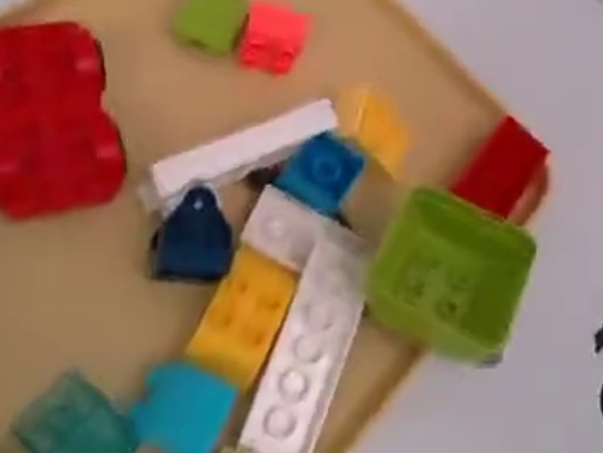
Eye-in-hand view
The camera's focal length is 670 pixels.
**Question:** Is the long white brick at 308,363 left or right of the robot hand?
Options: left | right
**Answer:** right

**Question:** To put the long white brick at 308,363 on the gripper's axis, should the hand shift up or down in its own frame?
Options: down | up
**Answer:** down

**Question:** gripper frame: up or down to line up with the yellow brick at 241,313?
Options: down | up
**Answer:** down

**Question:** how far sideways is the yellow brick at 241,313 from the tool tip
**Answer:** 0.6 inches to the left

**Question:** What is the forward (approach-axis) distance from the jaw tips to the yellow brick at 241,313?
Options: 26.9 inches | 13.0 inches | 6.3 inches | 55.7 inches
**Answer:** 6.3 inches

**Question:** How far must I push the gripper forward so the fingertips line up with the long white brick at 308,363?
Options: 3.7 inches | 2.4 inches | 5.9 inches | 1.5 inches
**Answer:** 5.9 inches

